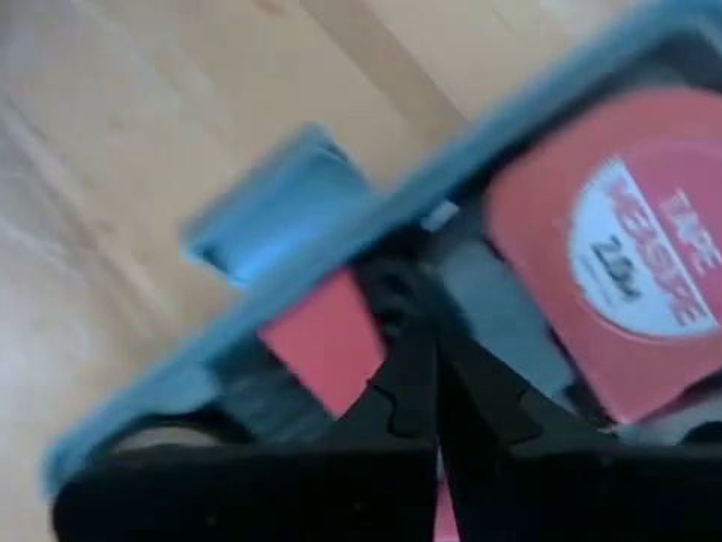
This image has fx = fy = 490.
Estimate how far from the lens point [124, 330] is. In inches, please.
From the lens, point [124, 330] is about 6.4in away.
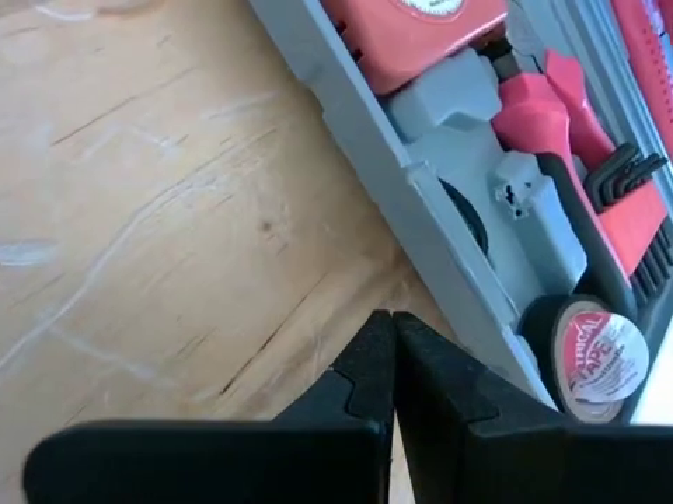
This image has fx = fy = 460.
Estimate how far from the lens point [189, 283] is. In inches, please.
From the lens, point [189, 283] is about 4.1in away.
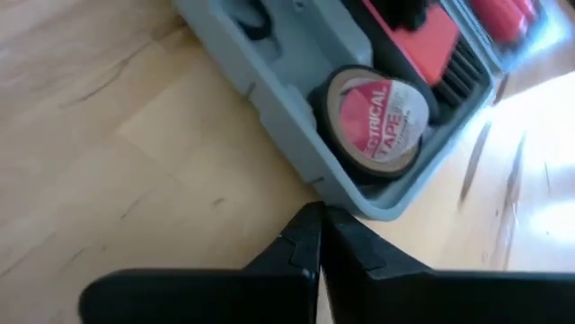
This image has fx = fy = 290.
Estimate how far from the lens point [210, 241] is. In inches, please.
From the lens, point [210, 241] is about 3.5in away.
